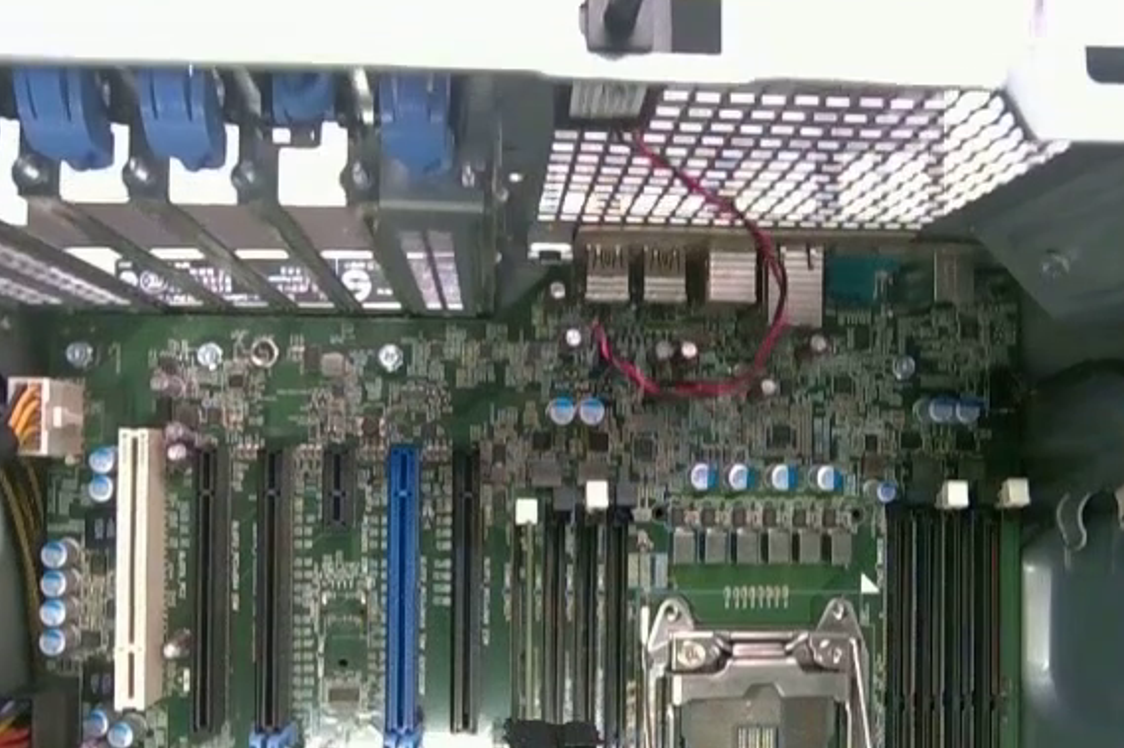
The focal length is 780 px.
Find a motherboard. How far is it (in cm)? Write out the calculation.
Position in the image: (370, 541)
Endpoints: (50, 596), (1012, 568)
Apparent size = √((1012 - 50)² + (596 - 568)²) = 962 px
Actual size ≈ 31.4 cm
Depth = focal length · actual size / apparent size = 780 · 31.4 / 962 = 25.5 cm
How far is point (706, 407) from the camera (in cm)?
25.9
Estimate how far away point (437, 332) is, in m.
0.26
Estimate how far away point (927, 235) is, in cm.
22.9
